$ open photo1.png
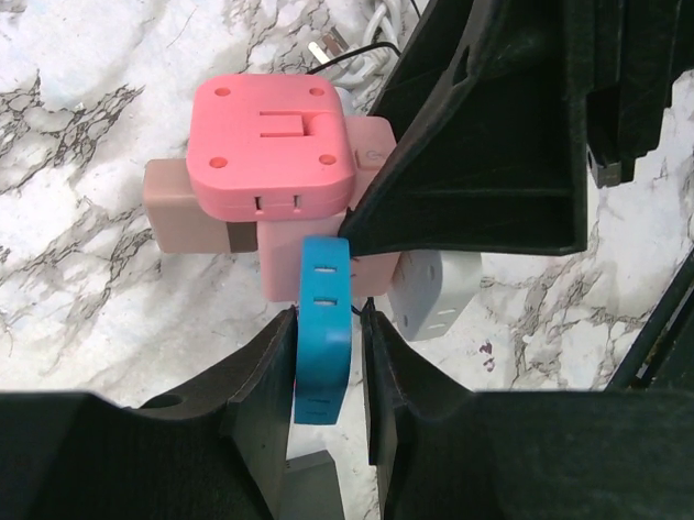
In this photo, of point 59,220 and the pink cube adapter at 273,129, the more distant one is point 59,220.
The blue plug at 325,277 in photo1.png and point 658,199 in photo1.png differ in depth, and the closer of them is the blue plug at 325,277 in photo1.png.
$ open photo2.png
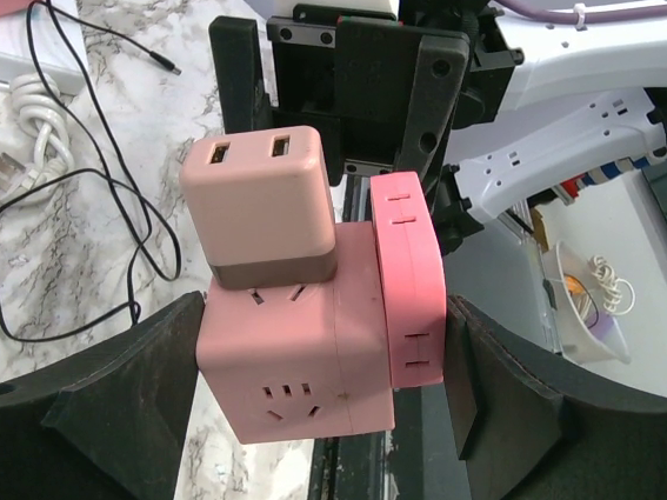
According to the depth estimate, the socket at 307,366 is 139 mm from the camera.
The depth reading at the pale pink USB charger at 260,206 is 120 mm.
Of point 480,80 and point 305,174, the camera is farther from point 480,80.
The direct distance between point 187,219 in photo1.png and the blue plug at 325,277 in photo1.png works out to 73 mm.
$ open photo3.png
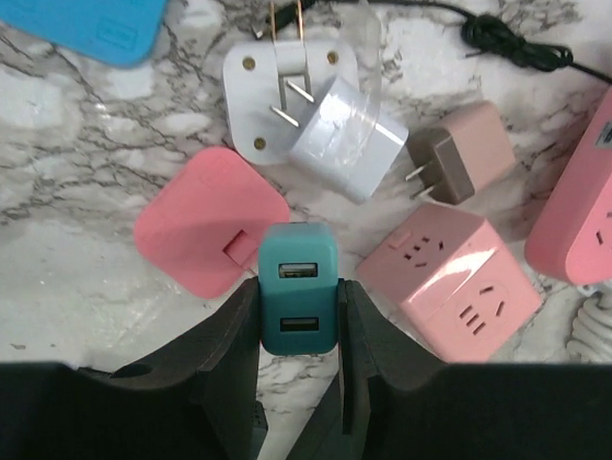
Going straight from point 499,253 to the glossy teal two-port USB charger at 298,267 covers 110 mm.
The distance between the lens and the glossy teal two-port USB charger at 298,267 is 140 mm.
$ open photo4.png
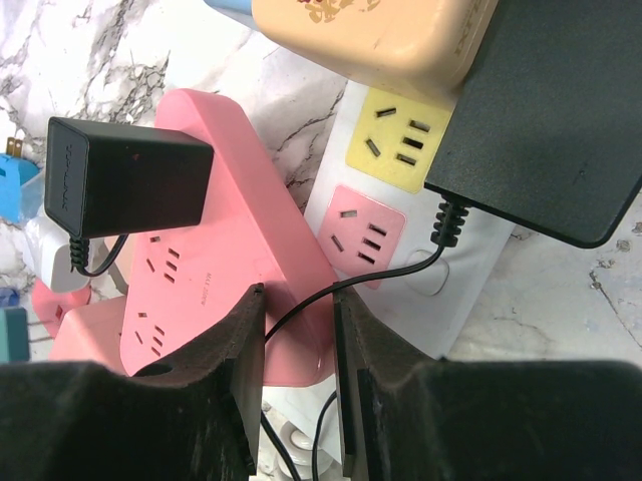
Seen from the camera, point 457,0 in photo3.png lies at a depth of 229 mm.
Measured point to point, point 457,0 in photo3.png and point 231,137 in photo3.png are 145 mm apart.
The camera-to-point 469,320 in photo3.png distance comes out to 200 mm.
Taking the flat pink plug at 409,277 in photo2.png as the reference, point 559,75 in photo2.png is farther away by 204 mm.
